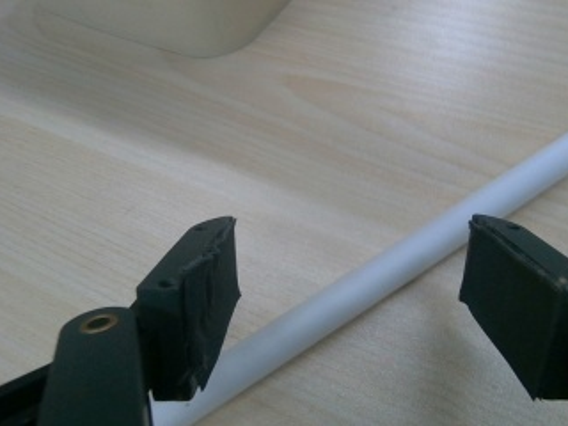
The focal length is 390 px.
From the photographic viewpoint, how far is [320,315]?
0.382 feet

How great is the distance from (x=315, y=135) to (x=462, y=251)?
71 millimetres

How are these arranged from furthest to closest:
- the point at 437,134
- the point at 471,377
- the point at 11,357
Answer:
1. the point at 437,134
2. the point at 11,357
3. the point at 471,377

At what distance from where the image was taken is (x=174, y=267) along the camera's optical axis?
73mm

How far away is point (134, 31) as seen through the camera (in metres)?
0.19

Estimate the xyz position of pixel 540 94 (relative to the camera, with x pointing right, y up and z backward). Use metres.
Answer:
(0.107, 0.049, -0.151)

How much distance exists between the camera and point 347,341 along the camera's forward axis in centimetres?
11.6

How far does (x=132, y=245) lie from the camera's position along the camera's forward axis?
142 mm

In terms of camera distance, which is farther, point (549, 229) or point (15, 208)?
point (15, 208)

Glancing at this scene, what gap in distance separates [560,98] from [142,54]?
7.46 inches

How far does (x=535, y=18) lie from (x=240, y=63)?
0.463 feet

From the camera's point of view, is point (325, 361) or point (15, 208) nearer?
point (325, 361)

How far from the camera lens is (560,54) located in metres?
0.16

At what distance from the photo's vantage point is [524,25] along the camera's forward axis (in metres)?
0.17

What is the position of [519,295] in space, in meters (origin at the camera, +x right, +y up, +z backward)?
(0.045, -0.016, -0.070)

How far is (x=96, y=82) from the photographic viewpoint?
0.19 metres

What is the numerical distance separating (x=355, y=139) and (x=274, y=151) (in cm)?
3.3

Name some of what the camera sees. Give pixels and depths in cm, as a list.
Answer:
- white rod (402, 267): 12.0 cm
